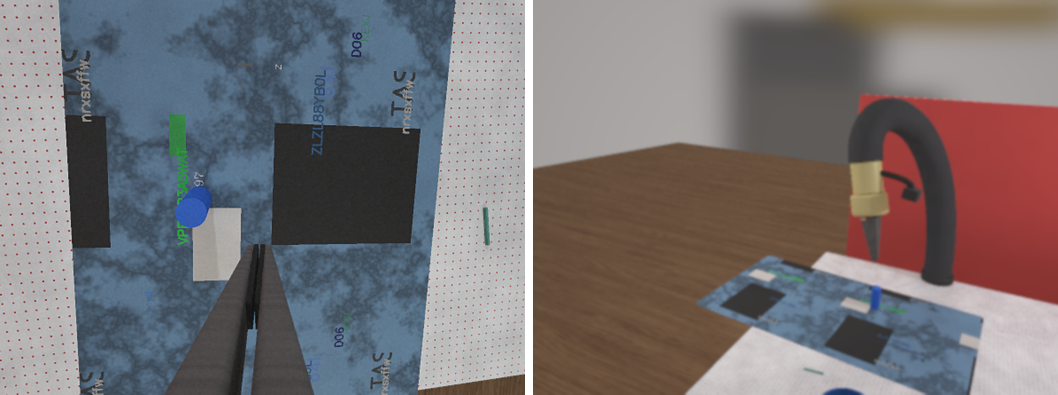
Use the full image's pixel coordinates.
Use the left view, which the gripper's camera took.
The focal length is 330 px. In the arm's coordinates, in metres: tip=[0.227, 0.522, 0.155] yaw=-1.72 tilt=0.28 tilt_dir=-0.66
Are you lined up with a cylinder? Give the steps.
Cylinder: at (194, 207)
Spot straight below the gripper: (247, 198)
Error right in the image ≈ -0.040 m
Error up in the image ≈ 0.005 m (as if seen from straight overhead; perspective puts the point's pixel below the landing spot)
Image right, in the arm's axes = (cos(yaw), sin(yaw)) = (cos(-1.72), sin(-1.72)) = (-0.149, -0.989)
Image up, in the arm's axes = (-sin(yaw), cos(yaw)) = (0.989, -0.149)
Move = error right * image right + error up * image up = -0.040 * (-0.149, -0.989) + 0.005 * (0.989, -0.149) = (0.011, 0.039) m
Target = tip + move = (0.227, 0.522) + (0.011, 0.039) = (0.238, 0.561) m
Distance to move = sqrt(0.011^2 + 0.039^2) = 0.041 m
Lined up (within 0.02 m)? 0.041 >= 0.02, so no
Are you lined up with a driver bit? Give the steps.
Driver bit: at (486, 226)
Spot straight below the gripper: (247, 198)
Error right in the image ≈ 0.237 m
Error up in the image ≈ -0.036 m
Image right, in the arm's axes = (cos(yaw), sin(yaw)) = (cos(-1.72), sin(-1.72)) = (-0.149, -0.989)
Image up, in the arm's axes = (-sin(yaw), cos(yaw)) = (0.989, -0.149)
Move = error right * image right + error up * image up = 0.237 * (-0.149, -0.989) + (-0.036) * (0.989, -0.149) = (-0.071, -0.229) m
Target = tip + move = (0.227, 0.522) + (-0.071, -0.229) = (0.156, 0.293) m
Distance to move = sqrt((-0.071)^2 + (-0.229)^2) = 0.240 m
Lined up (within 0.02 m)? 0.240 >= 0.02, so no
